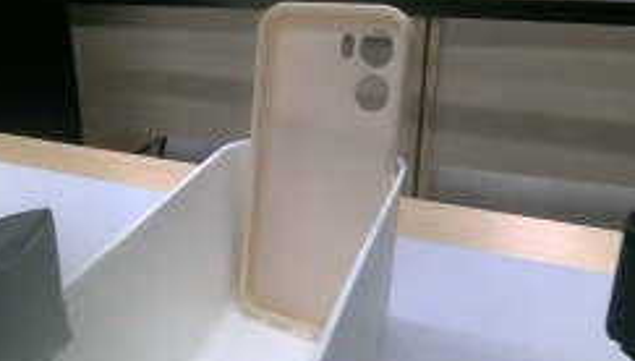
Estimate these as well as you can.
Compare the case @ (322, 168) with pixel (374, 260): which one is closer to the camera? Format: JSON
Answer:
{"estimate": "pixel (374, 260)"}
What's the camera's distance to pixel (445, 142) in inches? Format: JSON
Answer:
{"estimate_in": 60.3}
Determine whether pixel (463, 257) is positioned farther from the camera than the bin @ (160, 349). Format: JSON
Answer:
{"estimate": true}
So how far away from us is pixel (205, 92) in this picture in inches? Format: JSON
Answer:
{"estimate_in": 65.4}
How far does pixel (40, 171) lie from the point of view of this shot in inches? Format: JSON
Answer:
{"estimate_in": 19.7}
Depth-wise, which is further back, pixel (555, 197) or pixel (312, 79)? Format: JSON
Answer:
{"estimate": "pixel (555, 197)"}
